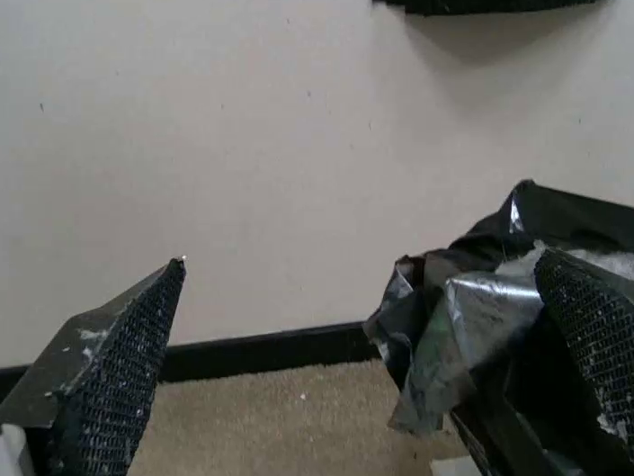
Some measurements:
Quick sanity check: point (74, 139) more than 400 millimeters out from the camera?
Yes
I want to know how far point (74, 139) is from point (80, 46). (in millimeters)
Around 91 millimeters
Please give distance of point (192, 386) from point (217, 64). (in millimeters)
Around 381 millimeters
Between point (192, 386) and point (77, 61), what's closest to the camera?
Point (77, 61)
Please identify which of point (80, 46) and point (146, 471) is nearest the camera.
Point (80, 46)
i need the depth for point (217, 64)
(in millimeters)
Around 530 millimeters
What's the camera's distance to point (37, 184) in millimeters?
Around 578 millimeters
